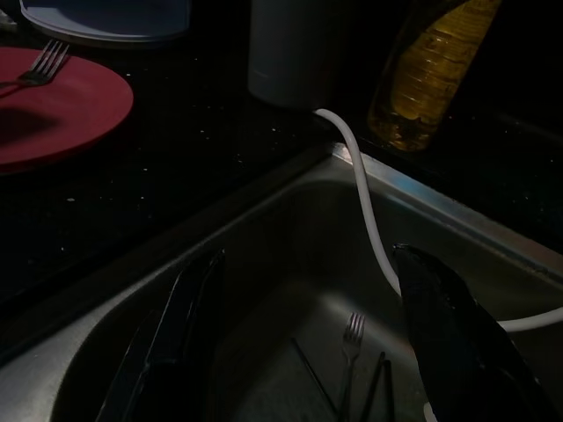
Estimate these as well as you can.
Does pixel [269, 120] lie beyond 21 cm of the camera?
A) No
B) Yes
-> B
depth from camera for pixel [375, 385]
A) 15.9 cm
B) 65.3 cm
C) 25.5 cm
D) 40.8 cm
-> D
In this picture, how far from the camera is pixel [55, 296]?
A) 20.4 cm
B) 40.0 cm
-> A
